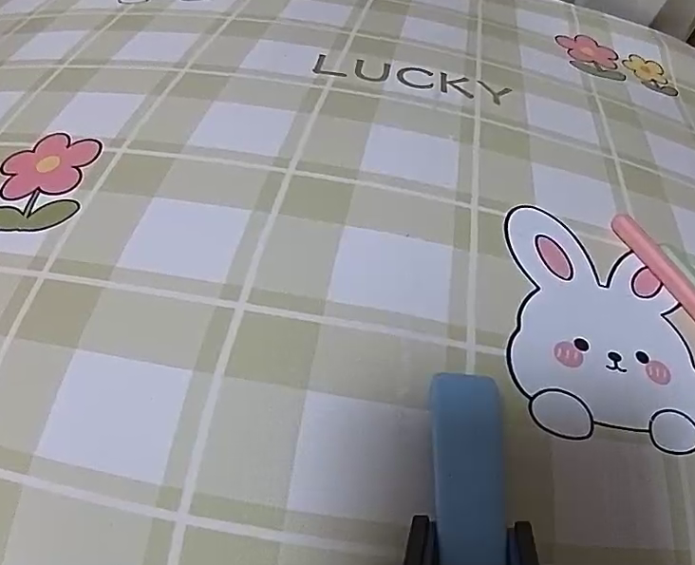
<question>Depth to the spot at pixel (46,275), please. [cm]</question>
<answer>16.3 cm</answer>
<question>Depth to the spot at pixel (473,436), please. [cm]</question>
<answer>12.5 cm</answer>
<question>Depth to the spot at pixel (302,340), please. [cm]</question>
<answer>15.7 cm</answer>
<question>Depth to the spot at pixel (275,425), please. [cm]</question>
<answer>13.9 cm</answer>
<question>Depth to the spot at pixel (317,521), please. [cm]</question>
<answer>12.4 cm</answer>
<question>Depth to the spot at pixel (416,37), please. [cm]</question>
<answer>29.1 cm</answer>
